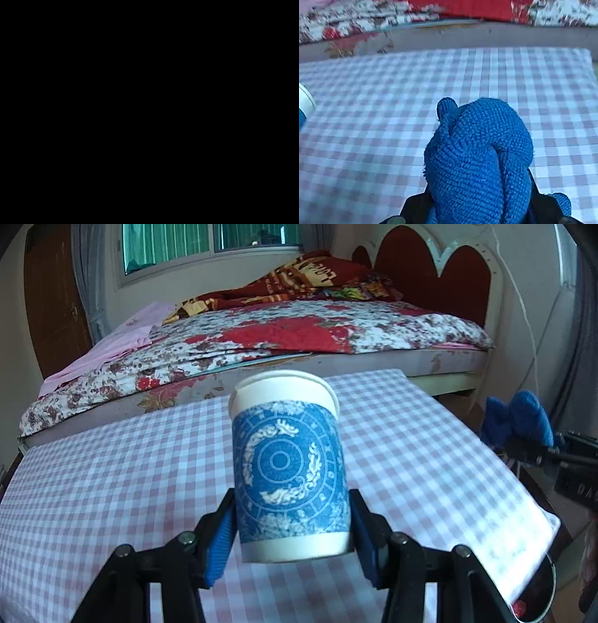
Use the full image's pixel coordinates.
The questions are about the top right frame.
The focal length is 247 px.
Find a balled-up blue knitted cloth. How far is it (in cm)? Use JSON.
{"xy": [481, 169], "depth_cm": 8.4}
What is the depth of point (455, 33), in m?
0.540
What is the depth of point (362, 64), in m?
0.491
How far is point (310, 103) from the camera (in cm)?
18.3
